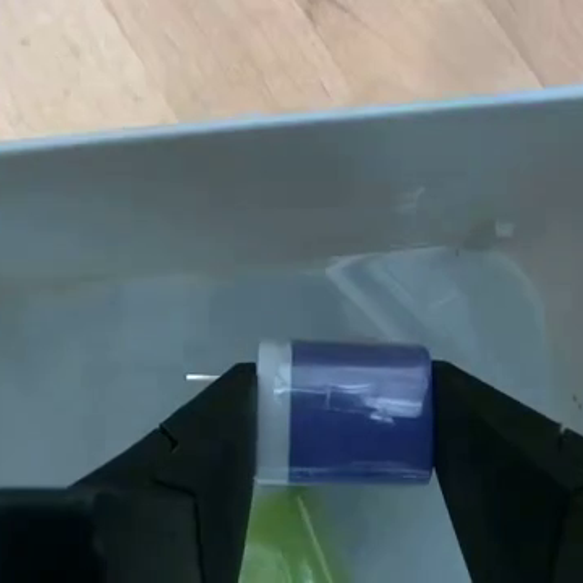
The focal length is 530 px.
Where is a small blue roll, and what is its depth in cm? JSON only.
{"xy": [345, 415], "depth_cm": 9.5}
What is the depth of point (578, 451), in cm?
6.7
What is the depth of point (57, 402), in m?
0.142
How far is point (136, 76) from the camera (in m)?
0.153
